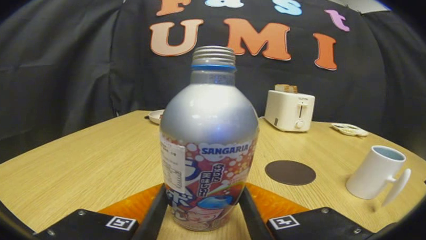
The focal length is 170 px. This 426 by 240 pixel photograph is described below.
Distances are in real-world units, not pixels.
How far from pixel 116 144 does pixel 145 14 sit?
3.432 ft

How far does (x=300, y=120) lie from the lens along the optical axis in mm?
553

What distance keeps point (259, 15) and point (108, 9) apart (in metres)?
1.014

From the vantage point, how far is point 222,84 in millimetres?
105

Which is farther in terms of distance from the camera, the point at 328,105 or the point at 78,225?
the point at 328,105

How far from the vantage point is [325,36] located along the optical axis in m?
0.752

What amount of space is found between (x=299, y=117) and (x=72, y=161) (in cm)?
68.1

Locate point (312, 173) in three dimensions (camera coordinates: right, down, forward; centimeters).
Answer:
(19.4, 11.3, 27.4)

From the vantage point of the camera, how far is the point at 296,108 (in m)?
0.555

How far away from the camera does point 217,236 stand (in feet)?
0.454

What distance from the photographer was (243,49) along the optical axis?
891 millimetres

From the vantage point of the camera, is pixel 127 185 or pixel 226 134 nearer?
pixel 226 134

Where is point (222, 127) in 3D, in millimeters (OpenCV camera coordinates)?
(5, 5, 93)

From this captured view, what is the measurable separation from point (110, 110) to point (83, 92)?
0.254m

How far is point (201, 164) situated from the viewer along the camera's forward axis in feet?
0.320

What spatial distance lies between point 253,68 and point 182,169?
92.4 cm

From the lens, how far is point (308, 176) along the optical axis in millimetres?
266

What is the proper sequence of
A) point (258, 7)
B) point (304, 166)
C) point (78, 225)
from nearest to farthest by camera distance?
1. point (78, 225)
2. point (304, 166)
3. point (258, 7)

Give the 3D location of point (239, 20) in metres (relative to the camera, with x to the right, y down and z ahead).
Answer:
(0.169, -0.671, 0.842)

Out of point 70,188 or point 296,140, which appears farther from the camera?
point 296,140

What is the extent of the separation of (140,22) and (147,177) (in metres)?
1.147

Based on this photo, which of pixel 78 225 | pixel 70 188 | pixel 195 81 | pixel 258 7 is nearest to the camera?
pixel 78 225

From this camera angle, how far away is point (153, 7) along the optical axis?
865 mm
